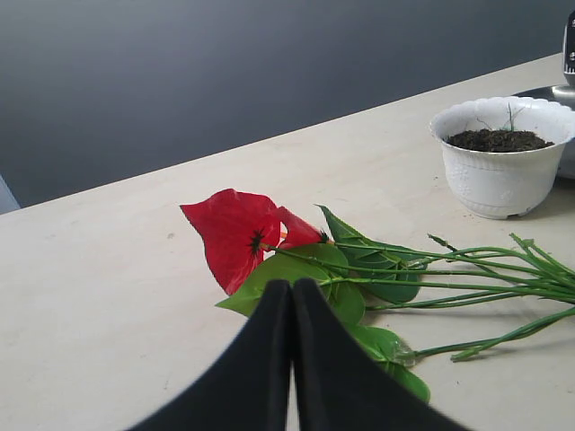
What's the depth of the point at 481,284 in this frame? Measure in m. 0.373 m.
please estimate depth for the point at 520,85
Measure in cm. 73.0 cm.
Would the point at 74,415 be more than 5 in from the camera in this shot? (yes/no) Yes.
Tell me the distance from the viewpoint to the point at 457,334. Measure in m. 0.335 m.
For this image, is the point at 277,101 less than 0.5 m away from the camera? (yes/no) No.
